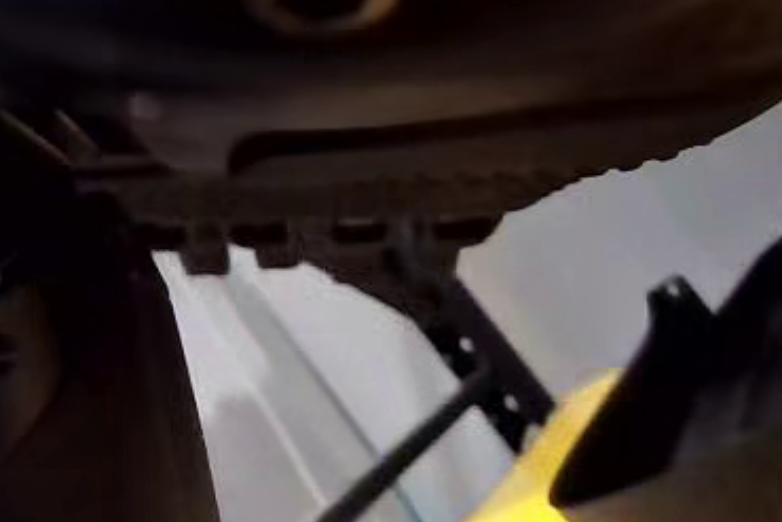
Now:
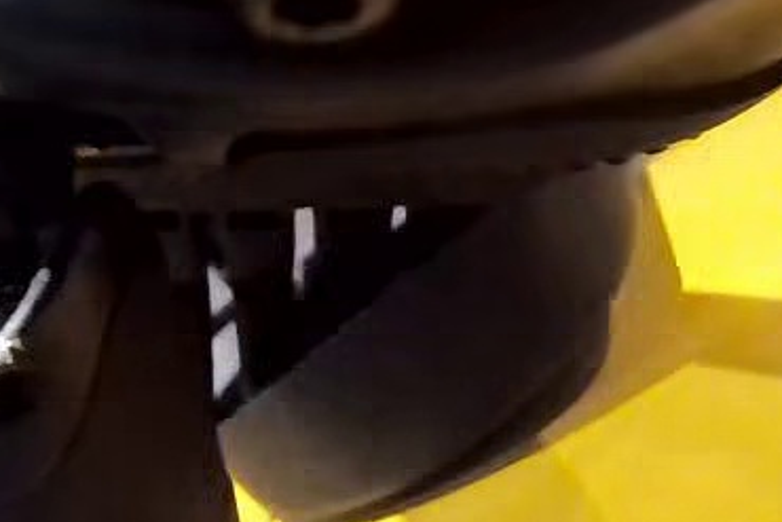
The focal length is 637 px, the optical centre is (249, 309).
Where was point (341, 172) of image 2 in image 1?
on the gripper
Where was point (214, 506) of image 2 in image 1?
on the gripper
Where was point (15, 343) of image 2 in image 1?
moved
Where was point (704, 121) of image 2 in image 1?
on the gripper
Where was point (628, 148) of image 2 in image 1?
on the gripper
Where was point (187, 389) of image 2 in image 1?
on the gripper
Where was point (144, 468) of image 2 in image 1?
on the gripper
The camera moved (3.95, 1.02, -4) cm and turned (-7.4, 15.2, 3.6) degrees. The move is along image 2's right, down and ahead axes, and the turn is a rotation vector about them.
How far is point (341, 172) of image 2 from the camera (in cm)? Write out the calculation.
Match in image 1: it moves with the camera, so can't triangulate
Depth: about 6.4 cm
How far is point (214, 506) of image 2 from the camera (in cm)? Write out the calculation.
Match in image 1: it moves with the camera, so can't triangulate
Depth: about 8.1 cm
